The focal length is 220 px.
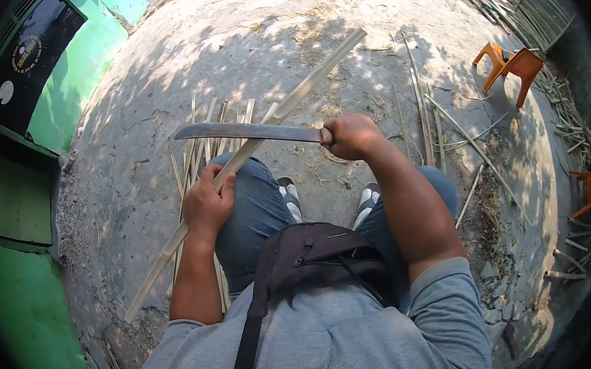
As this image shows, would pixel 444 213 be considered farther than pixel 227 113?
No

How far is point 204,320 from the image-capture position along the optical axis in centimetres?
30.7

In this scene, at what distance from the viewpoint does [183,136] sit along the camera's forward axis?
1.155ft

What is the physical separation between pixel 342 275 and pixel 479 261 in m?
0.846

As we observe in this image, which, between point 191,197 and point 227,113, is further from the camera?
point 227,113

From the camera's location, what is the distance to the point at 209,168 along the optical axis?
358 mm

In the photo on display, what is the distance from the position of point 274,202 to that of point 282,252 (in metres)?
0.138

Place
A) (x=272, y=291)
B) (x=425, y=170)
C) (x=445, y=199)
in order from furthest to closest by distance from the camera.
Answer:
1. (x=425, y=170)
2. (x=445, y=199)
3. (x=272, y=291)

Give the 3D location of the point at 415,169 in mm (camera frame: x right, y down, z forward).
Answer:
(197, -24, 313)

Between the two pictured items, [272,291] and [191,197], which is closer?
[272,291]

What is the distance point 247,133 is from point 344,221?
1.695 ft

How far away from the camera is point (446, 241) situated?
0.845 feet

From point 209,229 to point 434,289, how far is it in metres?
0.369

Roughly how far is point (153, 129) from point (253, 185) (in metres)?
0.886

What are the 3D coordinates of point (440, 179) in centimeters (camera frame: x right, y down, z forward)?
(27.6, -0.8, 34.2)

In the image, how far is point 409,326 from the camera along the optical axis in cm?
20.6

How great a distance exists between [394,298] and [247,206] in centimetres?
33.3

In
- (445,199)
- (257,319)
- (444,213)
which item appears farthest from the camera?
(445,199)

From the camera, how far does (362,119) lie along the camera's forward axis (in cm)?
37.3

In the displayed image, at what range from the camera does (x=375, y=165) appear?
0.338 m

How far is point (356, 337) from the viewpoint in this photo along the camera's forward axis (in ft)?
0.677

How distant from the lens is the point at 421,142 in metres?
0.779

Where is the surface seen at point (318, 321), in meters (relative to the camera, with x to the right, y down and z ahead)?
(0.032, 0.188, 0.249)
